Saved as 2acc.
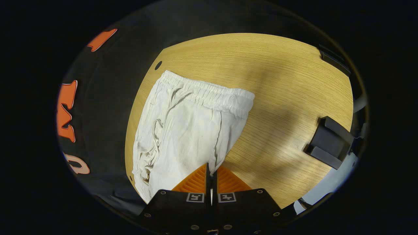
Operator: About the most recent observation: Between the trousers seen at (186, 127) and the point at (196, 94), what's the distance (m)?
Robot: 0.078 m.
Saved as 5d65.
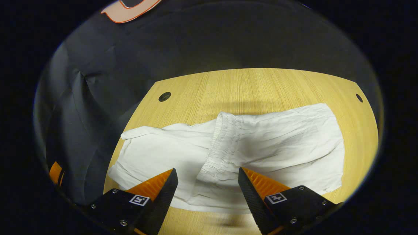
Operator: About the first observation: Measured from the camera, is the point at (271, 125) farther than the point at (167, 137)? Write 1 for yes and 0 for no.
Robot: 0
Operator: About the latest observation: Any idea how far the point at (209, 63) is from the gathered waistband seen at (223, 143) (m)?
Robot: 0.366 m.
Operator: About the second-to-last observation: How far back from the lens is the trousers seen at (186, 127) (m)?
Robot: 0.199 m.
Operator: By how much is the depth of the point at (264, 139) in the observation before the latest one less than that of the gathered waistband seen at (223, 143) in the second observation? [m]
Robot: 0.059 m.
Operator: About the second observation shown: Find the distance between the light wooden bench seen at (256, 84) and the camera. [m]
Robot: 0.348 m.
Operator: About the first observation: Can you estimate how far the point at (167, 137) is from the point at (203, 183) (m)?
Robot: 0.168 m.
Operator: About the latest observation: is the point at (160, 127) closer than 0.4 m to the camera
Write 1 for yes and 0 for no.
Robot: 1
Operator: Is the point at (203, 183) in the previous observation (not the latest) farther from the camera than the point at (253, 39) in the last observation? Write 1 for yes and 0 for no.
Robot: 0
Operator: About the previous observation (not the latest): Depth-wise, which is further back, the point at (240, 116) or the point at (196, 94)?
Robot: The point at (196, 94).
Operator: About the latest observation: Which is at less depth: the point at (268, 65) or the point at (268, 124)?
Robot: The point at (268, 124).
